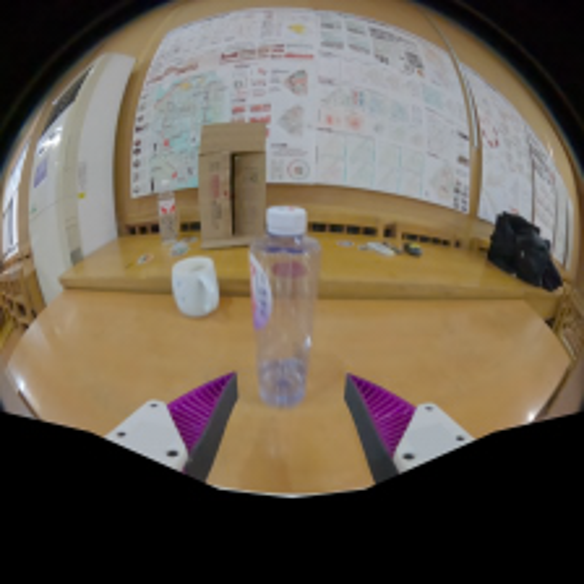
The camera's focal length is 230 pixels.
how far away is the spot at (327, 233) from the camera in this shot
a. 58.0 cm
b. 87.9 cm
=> b. 87.9 cm
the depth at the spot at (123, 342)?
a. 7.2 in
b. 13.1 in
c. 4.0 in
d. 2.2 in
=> b. 13.1 in
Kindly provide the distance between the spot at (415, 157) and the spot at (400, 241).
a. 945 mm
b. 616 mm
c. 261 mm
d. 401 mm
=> d. 401 mm
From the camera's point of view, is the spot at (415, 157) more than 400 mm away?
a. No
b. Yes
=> b. Yes
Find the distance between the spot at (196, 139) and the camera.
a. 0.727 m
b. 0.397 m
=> a. 0.727 m
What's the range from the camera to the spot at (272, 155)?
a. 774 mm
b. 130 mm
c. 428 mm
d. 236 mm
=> a. 774 mm
